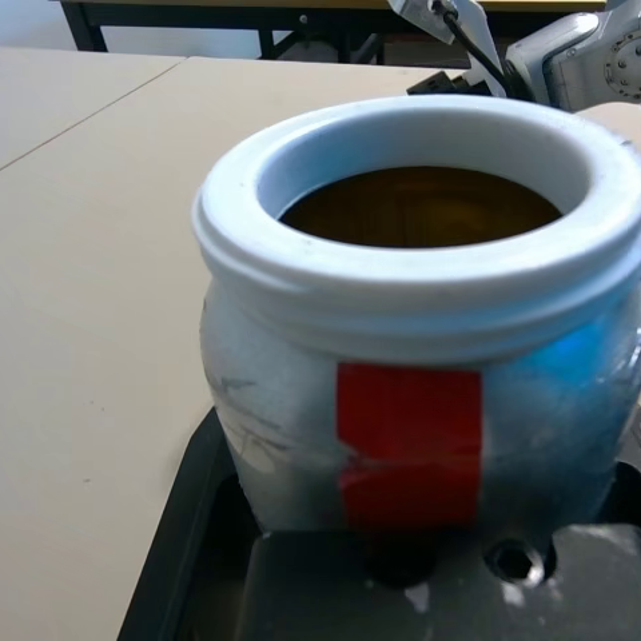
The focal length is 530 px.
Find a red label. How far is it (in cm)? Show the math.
Pixel: (407, 421)
Edges: (351, 446), (480, 446)
Size in pixels = 480 - 351 = 129 px
Actual size ~ 1.5 cm
Depth = focal length * actual size / size in pixels = 530 * 1.5 / 129 = 6.2 cm
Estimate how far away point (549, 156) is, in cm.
7.5
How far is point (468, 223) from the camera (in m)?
0.089
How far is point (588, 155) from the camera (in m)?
0.068
